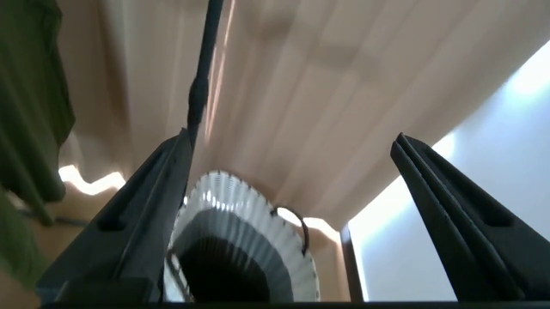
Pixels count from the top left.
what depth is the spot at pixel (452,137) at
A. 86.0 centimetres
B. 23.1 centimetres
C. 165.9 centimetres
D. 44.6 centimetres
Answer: A.
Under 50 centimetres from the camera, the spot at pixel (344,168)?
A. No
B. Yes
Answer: A.
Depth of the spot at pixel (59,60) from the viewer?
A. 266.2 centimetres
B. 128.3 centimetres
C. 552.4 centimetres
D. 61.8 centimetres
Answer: D.
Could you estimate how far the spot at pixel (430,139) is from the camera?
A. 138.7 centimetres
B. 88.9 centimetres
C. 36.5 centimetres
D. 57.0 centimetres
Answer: B.
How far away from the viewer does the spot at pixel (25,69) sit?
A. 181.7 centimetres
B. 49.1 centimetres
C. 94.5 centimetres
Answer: B.
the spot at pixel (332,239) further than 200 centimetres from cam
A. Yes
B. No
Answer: B.
